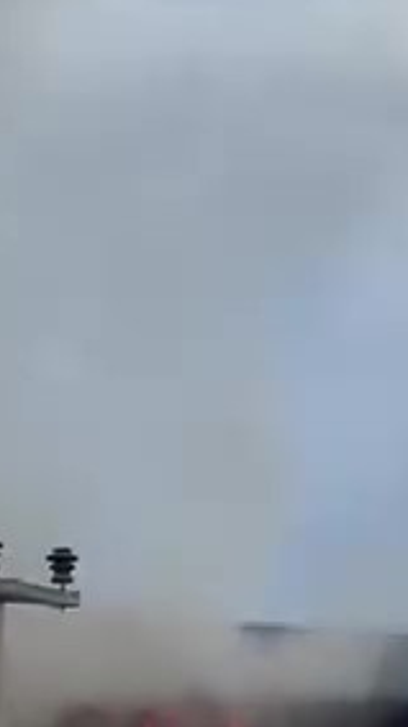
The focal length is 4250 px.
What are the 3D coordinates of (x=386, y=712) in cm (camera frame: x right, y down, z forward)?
(302, 578, 7030)

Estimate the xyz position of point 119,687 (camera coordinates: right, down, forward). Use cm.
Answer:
(-133, 509, 6683)

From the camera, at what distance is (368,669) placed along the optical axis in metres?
69.1

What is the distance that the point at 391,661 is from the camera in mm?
69649

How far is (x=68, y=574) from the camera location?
1634 inches

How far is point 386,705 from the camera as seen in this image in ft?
230

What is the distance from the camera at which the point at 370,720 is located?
70165mm

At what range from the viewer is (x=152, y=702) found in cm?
6751

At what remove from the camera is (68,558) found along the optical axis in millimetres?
41475

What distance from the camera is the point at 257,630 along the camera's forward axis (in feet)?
222

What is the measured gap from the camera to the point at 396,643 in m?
69.7
